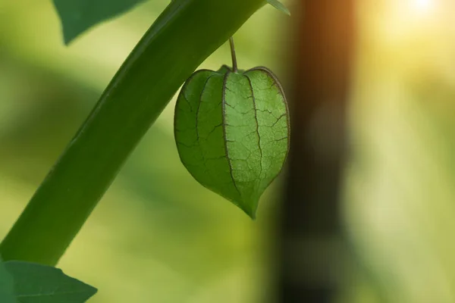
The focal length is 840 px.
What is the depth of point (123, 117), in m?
0.152
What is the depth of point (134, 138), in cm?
15.4
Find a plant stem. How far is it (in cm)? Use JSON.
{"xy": [233, 55], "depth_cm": 17.4}
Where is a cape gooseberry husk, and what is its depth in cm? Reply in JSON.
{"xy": [233, 132], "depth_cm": 16.9}
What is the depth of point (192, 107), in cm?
17.1
